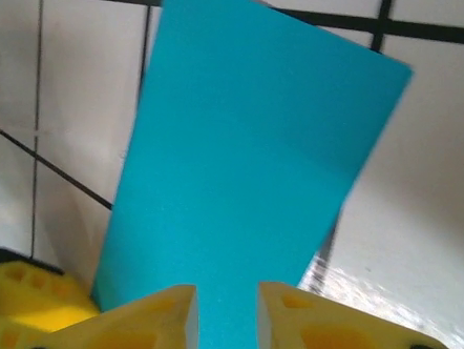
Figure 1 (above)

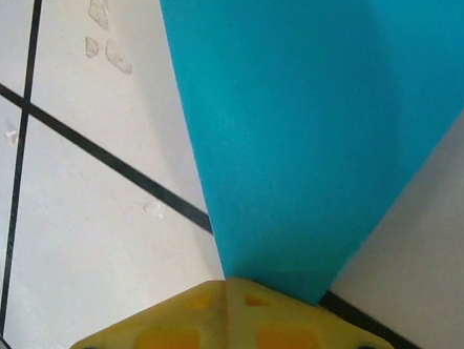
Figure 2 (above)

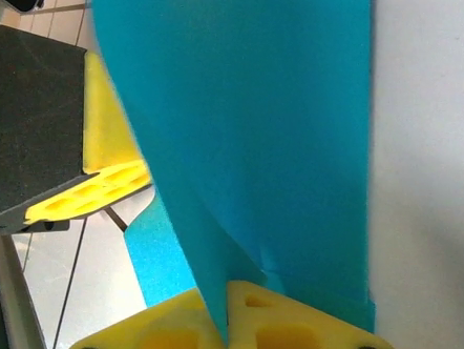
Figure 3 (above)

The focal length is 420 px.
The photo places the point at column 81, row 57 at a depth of 11.3cm.
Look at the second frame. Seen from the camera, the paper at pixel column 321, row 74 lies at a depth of 7.5cm.
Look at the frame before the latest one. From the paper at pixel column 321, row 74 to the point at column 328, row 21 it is 0.9cm.
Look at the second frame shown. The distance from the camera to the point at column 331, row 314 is 7.5cm.
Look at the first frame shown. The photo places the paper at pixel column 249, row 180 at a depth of 14.8cm.
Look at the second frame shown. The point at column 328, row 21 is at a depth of 7.3cm.
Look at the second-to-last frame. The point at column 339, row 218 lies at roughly 7.8cm from the camera.
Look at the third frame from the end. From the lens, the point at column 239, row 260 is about 15.6cm away.
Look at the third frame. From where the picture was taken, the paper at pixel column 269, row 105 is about 10.8cm away.
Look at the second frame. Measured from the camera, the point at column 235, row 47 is 8.4cm away.
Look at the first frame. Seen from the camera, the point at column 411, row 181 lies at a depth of 11.2cm.
